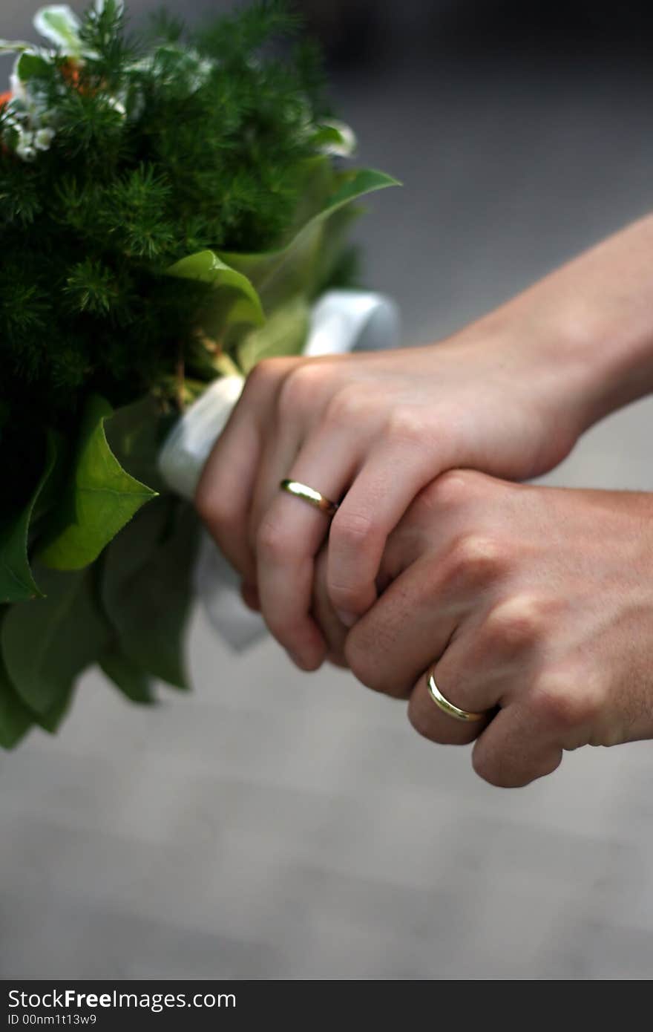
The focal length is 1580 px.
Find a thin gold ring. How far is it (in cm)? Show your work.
Position in the image: (449, 705)
Edge pixels: (427, 685), (473, 722)
Apparent span = √((473 - 427)² + (722 - 685)²) = 59 px
Physical span ≈ 1.9 cm
Distance from the camera = focal length × physical span / apparent span = 1580 × 1.9 / 59 = 50.9 cm
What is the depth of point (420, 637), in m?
0.52
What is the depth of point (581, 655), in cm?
49.1
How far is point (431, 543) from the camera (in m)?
0.52
